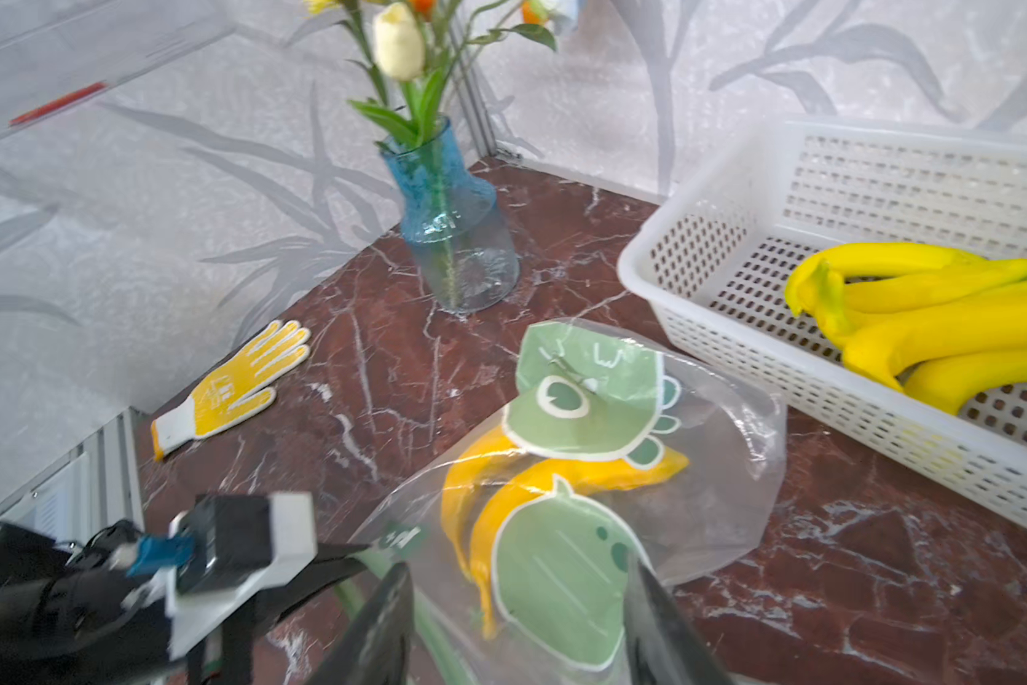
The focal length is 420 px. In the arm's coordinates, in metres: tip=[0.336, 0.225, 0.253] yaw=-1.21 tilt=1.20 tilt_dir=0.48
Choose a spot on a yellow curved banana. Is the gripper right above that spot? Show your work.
Yellow curved banana: pixel (944, 380)
Spot straight below the gripper: (624, 683)
Gap right in the image: about 0.250 m
Gap up in the image: about 0.154 m
Image right, in the arm's axes = (cos(yaw), sin(yaw)) = (cos(-1.21), sin(-1.21)) = (0.353, -0.936)
Image up, in the arm's axes = (-sin(yaw), cos(yaw)) = (0.936, 0.353)
Move = gap right * image right + gap up * image up = 0.250 * (0.353, -0.936) + 0.154 * (0.936, 0.353) = (0.232, -0.180) m
New position = tip + move = (0.336, 0.225) + (0.232, -0.180) = (0.568, 0.045) m
Distance to move = sqrt(0.232^2 + (-0.180)^2) = 0.294 m
Lined up (within 0.02 m)? 0.294 >= 0.02, so no
